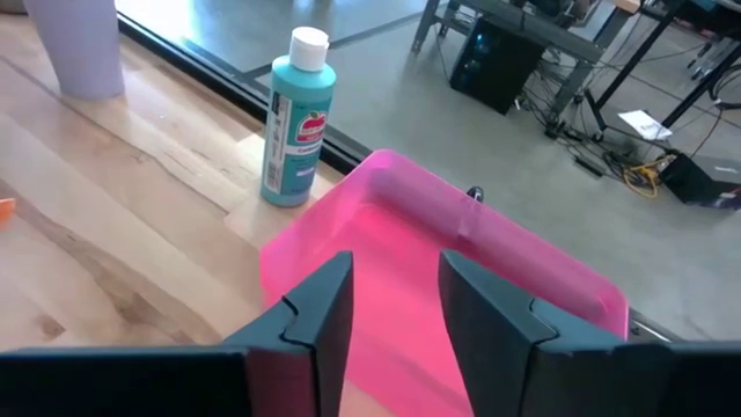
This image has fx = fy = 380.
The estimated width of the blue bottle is 4.6 centimeters.
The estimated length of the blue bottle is 16.0 centimeters.
